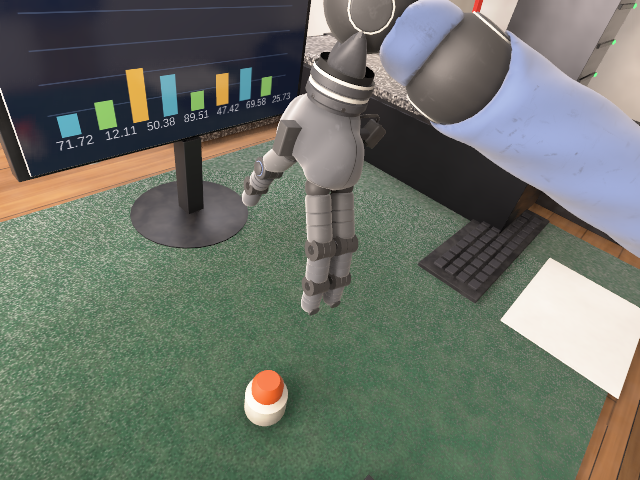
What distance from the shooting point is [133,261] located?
3.185 feet

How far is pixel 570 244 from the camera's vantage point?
1.32m

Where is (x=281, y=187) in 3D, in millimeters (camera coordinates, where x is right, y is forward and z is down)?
(-126, 1317, -172)

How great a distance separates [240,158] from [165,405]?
35.81 inches

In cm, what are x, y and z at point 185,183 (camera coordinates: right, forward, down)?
(-35.2, 105.4, -14.8)

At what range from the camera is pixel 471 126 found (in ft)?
1.13

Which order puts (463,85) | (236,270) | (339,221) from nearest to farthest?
1. (463,85)
2. (339,221)
3. (236,270)

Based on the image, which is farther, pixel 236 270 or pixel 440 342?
pixel 236 270

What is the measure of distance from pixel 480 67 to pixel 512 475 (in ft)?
2.37

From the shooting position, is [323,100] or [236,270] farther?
[236,270]

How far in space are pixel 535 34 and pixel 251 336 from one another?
2032 mm

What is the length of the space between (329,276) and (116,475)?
501 millimetres

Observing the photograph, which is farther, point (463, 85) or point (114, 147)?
point (114, 147)

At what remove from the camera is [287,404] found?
2.481 ft

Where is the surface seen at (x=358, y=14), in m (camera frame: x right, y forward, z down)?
(0.029, 0.301, -0.169)

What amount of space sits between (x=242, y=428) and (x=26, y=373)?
0.40 m

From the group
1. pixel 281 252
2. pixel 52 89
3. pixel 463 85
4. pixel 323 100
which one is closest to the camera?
pixel 463 85

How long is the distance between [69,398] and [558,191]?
2.635 feet

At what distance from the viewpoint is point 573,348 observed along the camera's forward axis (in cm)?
97.0

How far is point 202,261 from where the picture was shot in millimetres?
1006

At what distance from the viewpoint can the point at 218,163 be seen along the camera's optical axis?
137.0 cm

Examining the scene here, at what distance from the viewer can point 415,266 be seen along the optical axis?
3.665ft

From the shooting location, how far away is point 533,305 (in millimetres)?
1065
